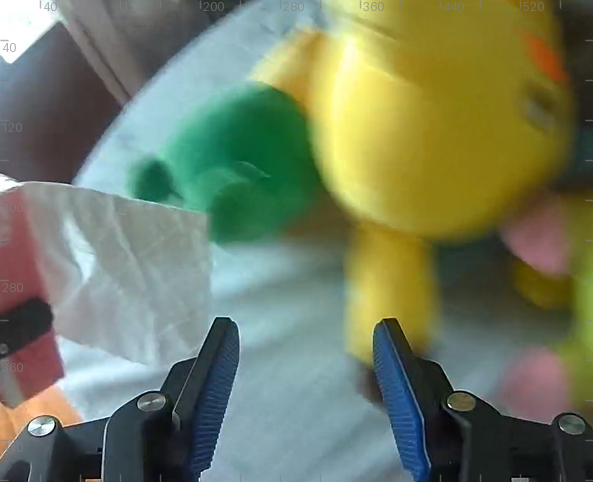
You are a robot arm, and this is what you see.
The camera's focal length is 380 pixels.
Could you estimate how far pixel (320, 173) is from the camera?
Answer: Approximately 23.1 cm
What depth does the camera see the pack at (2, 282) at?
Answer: Approximately 14.2 cm
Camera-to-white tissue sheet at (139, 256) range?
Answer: Approximately 16.2 cm
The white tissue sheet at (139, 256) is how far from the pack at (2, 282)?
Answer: Approximately 7.3 cm
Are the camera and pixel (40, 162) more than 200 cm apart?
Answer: No
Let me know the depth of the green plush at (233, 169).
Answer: Approximately 20.8 cm
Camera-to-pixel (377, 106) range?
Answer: Approximately 13.3 cm
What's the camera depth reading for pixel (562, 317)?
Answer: Approximately 19.4 cm
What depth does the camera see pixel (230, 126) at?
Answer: Approximately 22.1 cm
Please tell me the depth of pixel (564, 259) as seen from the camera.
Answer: Approximately 14.1 cm
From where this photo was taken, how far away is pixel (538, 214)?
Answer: Approximately 15.1 cm
